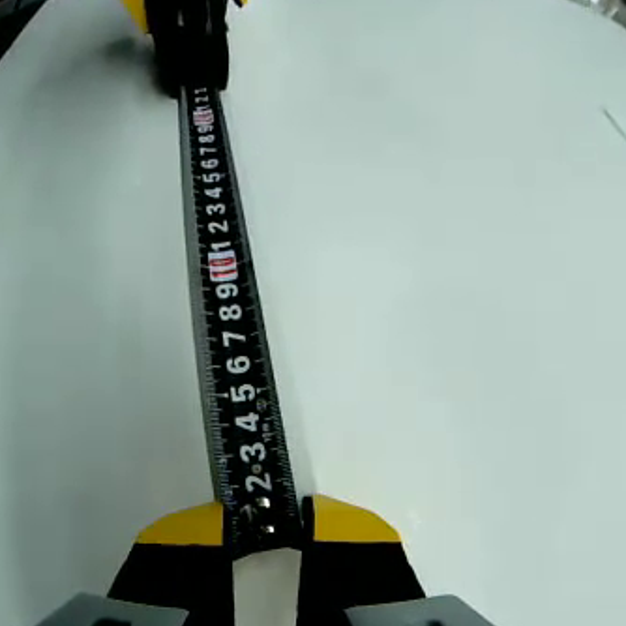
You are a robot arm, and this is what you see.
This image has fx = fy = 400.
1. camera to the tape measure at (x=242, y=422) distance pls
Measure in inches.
4.7in
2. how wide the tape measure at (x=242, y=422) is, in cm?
2.4cm
